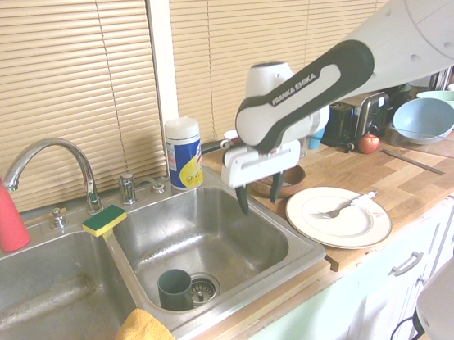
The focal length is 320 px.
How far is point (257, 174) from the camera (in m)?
0.720
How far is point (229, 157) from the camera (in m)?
0.684
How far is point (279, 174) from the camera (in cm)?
76.5
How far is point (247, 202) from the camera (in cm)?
75.1
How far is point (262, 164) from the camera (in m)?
0.717
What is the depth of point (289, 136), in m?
0.545
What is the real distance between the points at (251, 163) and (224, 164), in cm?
5.9
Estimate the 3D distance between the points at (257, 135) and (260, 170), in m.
0.204
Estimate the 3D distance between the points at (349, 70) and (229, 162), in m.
0.330
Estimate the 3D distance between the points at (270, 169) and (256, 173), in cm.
3.6
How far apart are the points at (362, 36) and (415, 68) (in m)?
0.072
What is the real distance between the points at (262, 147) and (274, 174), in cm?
24.9
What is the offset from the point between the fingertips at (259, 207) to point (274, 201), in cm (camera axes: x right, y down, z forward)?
4.0, -1.3, 0.6
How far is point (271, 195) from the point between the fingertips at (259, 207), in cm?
4.5
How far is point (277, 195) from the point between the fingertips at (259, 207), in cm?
5.3
